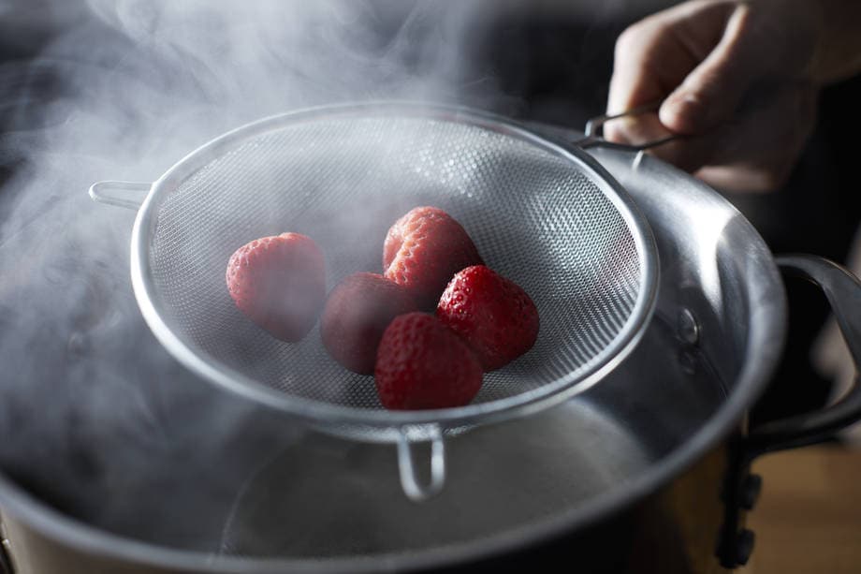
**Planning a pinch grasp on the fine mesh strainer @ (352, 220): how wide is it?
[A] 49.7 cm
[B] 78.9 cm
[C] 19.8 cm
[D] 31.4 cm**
[C] 19.8 cm

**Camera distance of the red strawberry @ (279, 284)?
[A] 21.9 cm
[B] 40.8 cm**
[B] 40.8 cm

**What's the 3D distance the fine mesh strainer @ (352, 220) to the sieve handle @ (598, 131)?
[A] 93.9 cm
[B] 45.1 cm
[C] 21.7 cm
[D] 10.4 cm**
[D] 10.4 cm

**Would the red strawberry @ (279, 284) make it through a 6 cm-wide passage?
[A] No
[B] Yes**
[B] Yes

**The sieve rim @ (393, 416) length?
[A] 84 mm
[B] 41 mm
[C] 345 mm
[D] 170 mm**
[D] 170 mm

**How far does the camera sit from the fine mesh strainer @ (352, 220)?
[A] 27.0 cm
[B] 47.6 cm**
[B] 47.6 cm

